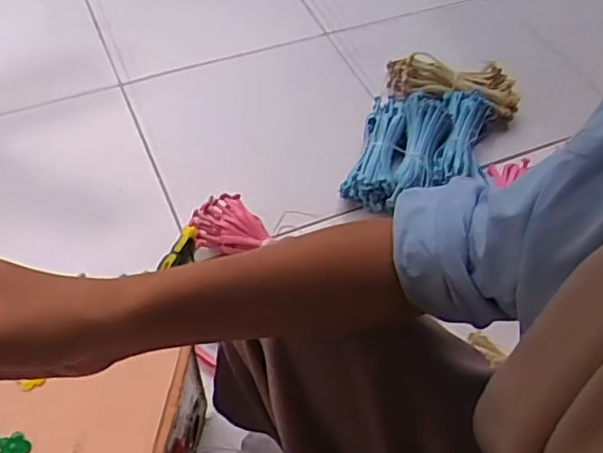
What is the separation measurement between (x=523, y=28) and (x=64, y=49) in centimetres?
98.3

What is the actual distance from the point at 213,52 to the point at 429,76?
685mm

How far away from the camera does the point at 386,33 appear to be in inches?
45.91

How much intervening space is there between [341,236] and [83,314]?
6.53 inches

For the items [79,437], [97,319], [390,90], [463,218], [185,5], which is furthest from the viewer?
[185,5]

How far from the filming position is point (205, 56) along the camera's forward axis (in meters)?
1.514

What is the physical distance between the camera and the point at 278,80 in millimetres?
1113

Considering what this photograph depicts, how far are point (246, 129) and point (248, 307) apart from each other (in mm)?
877

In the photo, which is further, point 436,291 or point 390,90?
point 390,90

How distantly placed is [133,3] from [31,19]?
0.678 ft

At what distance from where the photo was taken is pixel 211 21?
143.8 centimetres

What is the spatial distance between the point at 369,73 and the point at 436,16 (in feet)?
0.622

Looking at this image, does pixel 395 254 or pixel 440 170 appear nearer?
pixel 395 254

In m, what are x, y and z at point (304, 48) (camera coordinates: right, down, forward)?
(0.005, -0.316, 1.088)

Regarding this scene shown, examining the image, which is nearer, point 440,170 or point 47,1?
point 440,170

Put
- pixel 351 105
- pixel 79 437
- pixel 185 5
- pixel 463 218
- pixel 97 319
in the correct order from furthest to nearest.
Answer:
pixel 185 5, pixel 351 105, pixel 79 437, pixel 463 218, pixel 97 319

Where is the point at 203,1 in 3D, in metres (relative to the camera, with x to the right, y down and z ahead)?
(-0.219, -0.503, 1.370)

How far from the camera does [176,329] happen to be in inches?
12.04

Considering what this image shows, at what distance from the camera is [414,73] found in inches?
39.68

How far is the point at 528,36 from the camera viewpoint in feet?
4.419

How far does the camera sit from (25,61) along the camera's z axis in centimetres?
130.0

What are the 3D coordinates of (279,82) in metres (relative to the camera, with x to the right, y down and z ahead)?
(-0.040, -0.262, 1.117)

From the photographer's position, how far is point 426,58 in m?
1.008
